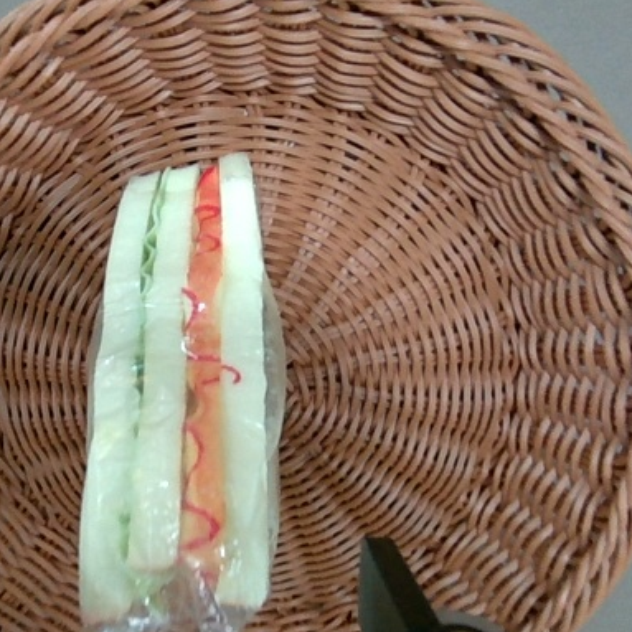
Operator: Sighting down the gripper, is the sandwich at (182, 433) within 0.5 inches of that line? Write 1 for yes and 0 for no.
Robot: 0
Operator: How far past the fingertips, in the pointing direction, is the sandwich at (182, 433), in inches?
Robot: 0.5
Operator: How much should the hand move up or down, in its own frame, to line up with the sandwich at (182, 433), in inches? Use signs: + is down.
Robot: -1.0
